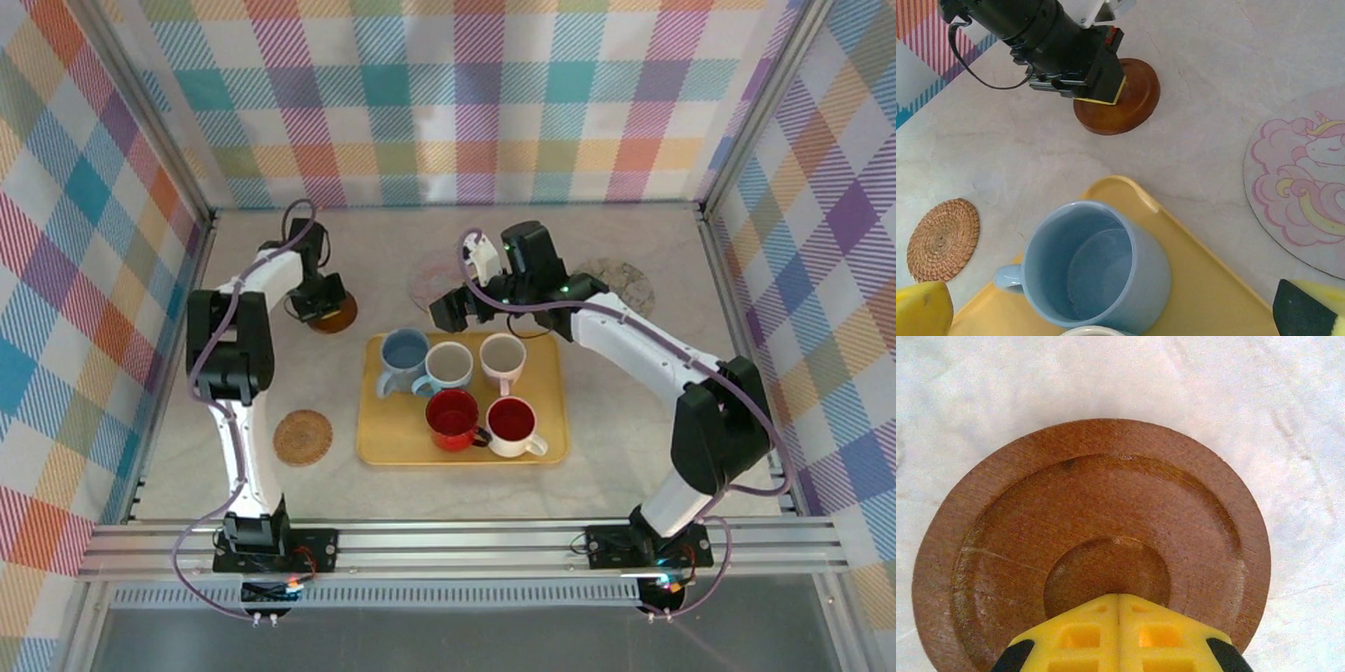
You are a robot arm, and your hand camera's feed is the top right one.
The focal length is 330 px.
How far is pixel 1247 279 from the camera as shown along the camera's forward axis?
27.0 cm

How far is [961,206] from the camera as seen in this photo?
40.4 centimetres

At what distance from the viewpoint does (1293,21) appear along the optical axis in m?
0.38

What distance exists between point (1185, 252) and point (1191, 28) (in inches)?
11.23

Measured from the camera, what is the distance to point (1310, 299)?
7.8cm

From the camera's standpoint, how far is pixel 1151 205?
1.053 feet

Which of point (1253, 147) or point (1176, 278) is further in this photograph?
point (1253, 147)

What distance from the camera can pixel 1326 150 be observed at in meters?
0.30

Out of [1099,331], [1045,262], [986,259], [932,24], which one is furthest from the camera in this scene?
[932,24]

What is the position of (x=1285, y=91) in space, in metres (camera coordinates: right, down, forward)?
(0.167, -0.077, 0.339)

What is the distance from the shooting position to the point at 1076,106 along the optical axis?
1.316ft

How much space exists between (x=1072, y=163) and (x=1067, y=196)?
0.04 m

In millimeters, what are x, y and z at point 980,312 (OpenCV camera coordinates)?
(-142, 149, 327)

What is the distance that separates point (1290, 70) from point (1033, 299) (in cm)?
33.0

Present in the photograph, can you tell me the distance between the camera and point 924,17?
0.53 metres

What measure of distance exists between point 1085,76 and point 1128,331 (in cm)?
21.5

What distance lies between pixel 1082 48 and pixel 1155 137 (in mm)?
121

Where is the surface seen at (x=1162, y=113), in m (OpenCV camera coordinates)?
(0.047, -0.061, 0.376)

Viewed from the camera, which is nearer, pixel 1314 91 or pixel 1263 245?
pixel 1263 245

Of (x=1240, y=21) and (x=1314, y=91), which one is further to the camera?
(x=1240, y=21)

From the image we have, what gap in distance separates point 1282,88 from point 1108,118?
0.18 metres

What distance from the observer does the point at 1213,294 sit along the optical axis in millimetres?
269

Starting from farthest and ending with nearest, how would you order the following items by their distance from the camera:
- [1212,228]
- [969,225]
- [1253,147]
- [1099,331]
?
1. [969,225]
2. [1253,147]
3. [1212,228]
4. [1099,331]
